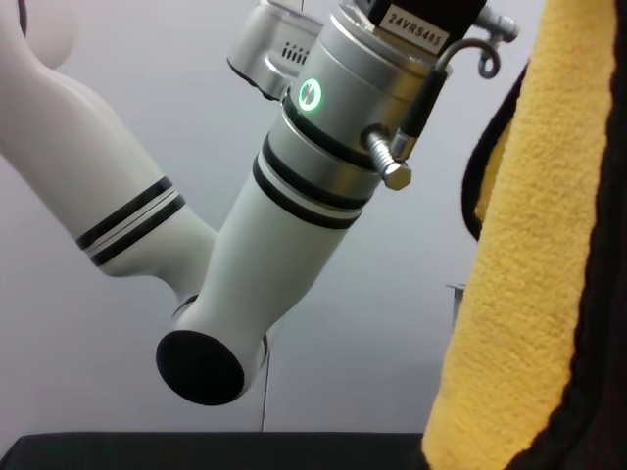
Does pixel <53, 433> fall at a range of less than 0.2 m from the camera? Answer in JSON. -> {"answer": false}
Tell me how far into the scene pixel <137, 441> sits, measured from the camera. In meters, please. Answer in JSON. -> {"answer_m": 0.591}
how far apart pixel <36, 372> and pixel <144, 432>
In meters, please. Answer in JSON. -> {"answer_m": 0.121}
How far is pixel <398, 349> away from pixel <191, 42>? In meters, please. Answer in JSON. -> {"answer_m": 0.415}
